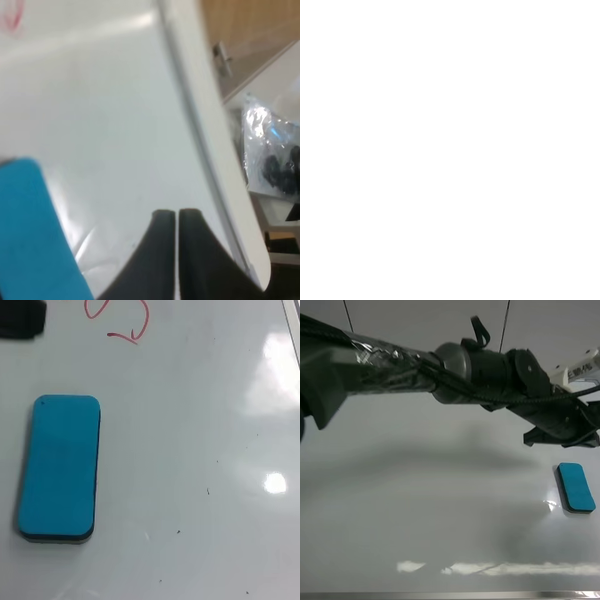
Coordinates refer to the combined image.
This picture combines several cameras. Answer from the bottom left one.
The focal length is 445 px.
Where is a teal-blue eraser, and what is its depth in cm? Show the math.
Position in the image: (60, 469)
Endpoints: (53, 542), (61, 395)
Apparent span = sqrt((61 - 53)**2 + (542 - 395)**2) = 147 px
Actual span ~ 13.0 cm
Depth = focal length * actual span / apparent span = 445 * 13.0 / 147 = 39.4 cm
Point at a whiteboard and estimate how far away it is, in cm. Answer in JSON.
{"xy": [208, 426], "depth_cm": 40.7}
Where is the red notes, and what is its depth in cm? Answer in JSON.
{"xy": [109, 306], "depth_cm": 47.2}
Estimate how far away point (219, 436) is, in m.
0.402
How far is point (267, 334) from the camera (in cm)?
45.7
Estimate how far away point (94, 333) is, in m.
0.456
